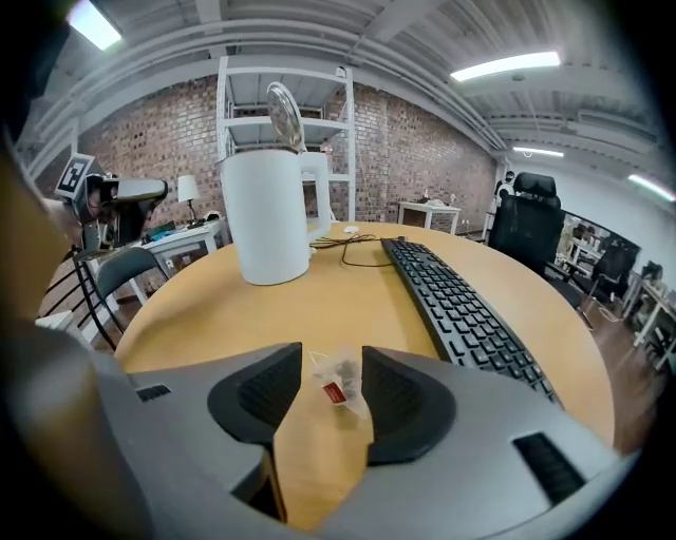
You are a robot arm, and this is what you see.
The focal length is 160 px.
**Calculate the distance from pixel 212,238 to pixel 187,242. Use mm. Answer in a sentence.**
The vector from pixel 212,238 to pixel 187,242 has a length of 171 millimetres.

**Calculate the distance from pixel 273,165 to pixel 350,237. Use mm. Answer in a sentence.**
The vector from pixel 273,165 to pixel 350,237 has a length of 336 millimetres.

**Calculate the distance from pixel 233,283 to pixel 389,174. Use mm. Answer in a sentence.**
The vector from pixel 233,283 to pixel 389,174 has a length of 2300 millimetres.

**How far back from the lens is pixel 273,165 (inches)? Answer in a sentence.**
Measured from the camera, pixel 273,165 is 7.8 inches away.

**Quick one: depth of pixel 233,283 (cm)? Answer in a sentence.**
The camera is separated from pixel 233,283 by 28.4 centimetres.

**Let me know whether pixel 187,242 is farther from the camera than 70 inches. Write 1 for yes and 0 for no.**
0

